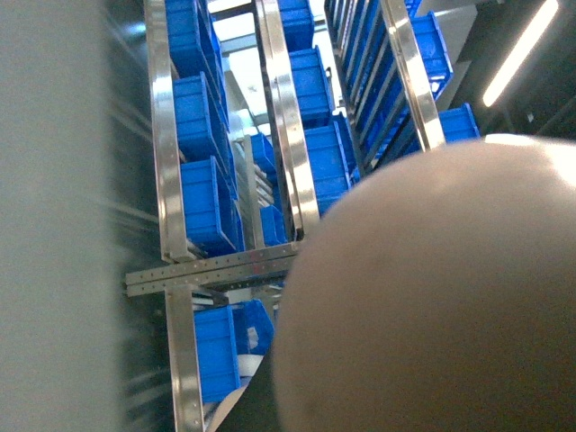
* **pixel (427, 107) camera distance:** 1.5 m
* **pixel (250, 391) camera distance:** 0.1 m
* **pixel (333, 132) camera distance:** 1.5 m
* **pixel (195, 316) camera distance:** 1.4 m
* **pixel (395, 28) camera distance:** 1.6 m
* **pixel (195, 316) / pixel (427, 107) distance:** 1.3 m
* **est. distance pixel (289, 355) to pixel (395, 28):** 1.8 m
